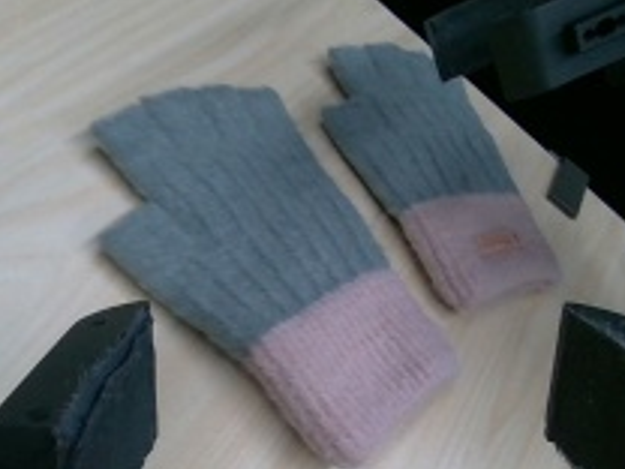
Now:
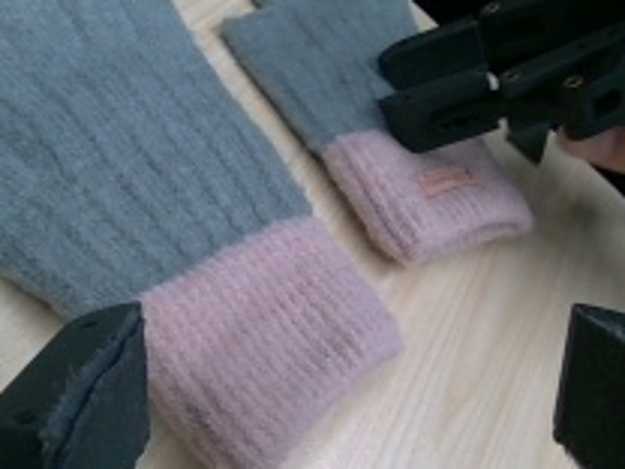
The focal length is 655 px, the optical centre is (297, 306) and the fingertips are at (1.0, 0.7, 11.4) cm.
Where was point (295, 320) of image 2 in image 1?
[379, 349]
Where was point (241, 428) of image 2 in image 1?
[344, 427]
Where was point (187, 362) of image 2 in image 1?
[305, 378]
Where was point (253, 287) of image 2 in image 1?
[348, 323]
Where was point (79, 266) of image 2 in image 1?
[227, 307]
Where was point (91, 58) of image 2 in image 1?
[225, 148]
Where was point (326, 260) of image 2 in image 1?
[400, 303]
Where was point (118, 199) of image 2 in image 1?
[250, 257]
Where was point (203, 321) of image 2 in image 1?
[314, 349]
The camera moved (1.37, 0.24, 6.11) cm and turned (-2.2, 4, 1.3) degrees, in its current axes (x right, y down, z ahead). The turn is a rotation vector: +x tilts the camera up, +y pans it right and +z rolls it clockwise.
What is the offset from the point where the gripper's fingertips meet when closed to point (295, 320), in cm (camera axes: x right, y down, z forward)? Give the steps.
Same point in image 1: (379, 349)
Lens distortion: small
Corrected for the turn = (379, 349) rotated by (2.2, -4, -1.3) degrees = (333, 322)
Disparity in x = 333 − 295 = 38 px
Pixels from centre = 333 − 297 = 36 px
Depth = (focal length × move right − pixels from centre × move ahead) ÷ disparity = (655 × 1.37 − 36 × 6.11) ÷ 38 = (897.35 − 219.96) ÷ 38 = 677.39 ÷ 38 = 17.8 cm
Right of the camera = (x − centre x) × depth ÷ focal length = (295 − 297) × 17.8 ÷ 655 = -0.1 cm
Down from the camera = (y − centre y) × depth ÷ focal length = (320 − 306) × 17.8 ÷ 655 = 0.4 cm
From the fingertips = (right, down, depth) − fingertips = (-0.1, 0.4, 17.8) − (1.0, 0.7, 11.4) = (-1.1, -0.3, 6.4) cm
Is that point where the fingertips would close? no
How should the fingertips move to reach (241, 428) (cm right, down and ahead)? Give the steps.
Same point in image 1: (344, 427)
Lens distortion: small
Corrected for the turn = (344, 427) rotated by (2.2, -4, -1.3) degrees = (300, 400)
Disparity in x = 300 − 241 = 59 px
Pixels from centre = 300 − 297 = 3 px
Depth = (focal length × move right − pixels from centre × move ahead) ÷ disparity = (655 × 1.37 − 3 × 6.11) ÷ 59 = (897.35 − 18.33) ÷ 59 = 879.02 ÷ 59 = 14.9 cm
Right of the camera = (x − centre x) × depth ÷ focal length = (241 − 297) × 14.9 ÷ 655 = -1.3 cm
Down from the camera = (y − centre y) × depth ÷ focal length = (428 − 306) × 14.9 ÷ 655 = 2.8 cm
From the fingertips = (right, down, depth) − fingertips = (-1.3, 2.8, 14.9) − (1.0, 0.7, 11.4) = (-2.3, 2.1, 3.5) cm
Is that point where the fingertips would close? no
